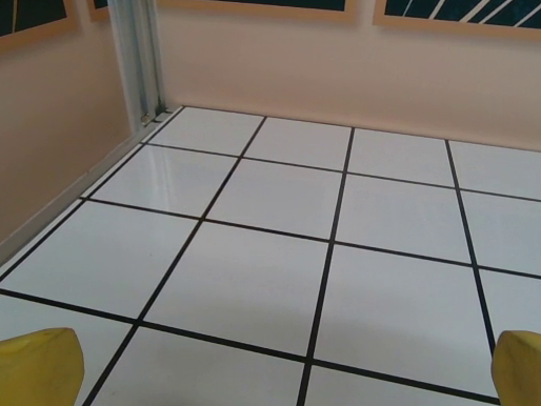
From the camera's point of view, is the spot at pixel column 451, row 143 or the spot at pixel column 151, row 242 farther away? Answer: the spot at pixel column 451, row 143
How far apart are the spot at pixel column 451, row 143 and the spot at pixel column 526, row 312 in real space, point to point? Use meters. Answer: about 0.228 meters
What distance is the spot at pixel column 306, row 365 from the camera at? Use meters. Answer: about 0.219 meters
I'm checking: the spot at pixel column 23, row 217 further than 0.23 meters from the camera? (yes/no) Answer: yes
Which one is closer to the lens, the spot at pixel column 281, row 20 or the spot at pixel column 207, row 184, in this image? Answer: the spot at pixel column 207, row 184
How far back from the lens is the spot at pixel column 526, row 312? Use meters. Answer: about 0.249 meters
